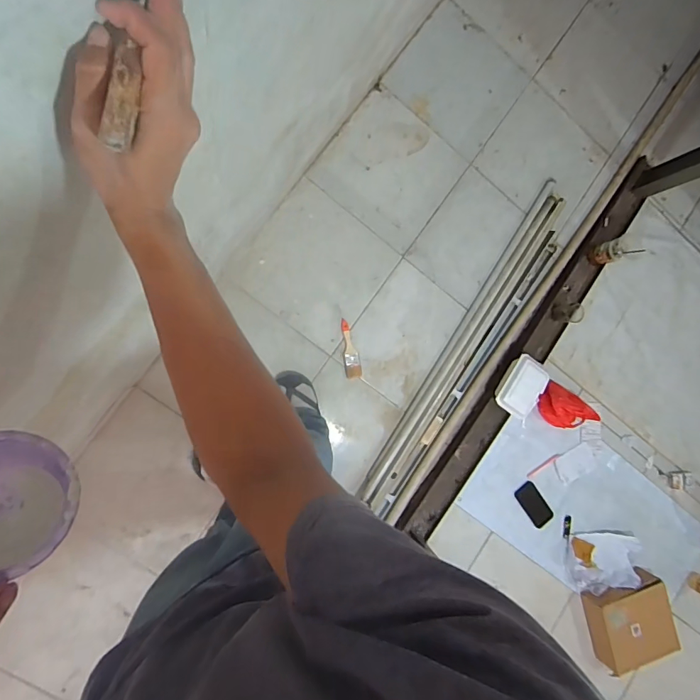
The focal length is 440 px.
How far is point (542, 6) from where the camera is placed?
1532 mm

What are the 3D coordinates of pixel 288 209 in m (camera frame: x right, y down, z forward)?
(-0.188, -0.432, 1.350)

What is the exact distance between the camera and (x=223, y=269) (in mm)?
1224

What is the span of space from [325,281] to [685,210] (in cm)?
136.1

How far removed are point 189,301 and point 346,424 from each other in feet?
3.536

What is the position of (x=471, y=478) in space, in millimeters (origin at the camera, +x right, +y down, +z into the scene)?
(398, 423, 1448)

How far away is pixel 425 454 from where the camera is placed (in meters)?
1.412

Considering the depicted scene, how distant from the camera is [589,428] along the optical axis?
155.5 cm

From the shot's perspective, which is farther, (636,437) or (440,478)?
(636,437)

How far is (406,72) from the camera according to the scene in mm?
1401

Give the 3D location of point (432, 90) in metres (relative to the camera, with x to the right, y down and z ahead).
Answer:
(0.270, -0.846, 1.437)

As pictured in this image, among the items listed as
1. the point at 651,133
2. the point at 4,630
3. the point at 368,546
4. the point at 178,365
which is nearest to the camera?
the point at 368,546

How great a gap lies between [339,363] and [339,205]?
0.499 metres

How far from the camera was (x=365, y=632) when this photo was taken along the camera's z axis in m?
0.236

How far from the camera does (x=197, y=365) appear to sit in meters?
0.360

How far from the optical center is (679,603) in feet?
5.201

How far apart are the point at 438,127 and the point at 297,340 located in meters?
0.837

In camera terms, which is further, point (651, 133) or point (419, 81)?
point (651, 133)

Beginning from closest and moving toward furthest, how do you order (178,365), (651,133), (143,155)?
(143,155), (178,365), (651,133)

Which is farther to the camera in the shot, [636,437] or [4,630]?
[636,437]

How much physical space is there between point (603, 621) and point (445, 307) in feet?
3.899

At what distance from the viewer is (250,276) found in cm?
133.7

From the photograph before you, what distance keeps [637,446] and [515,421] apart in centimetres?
52.6
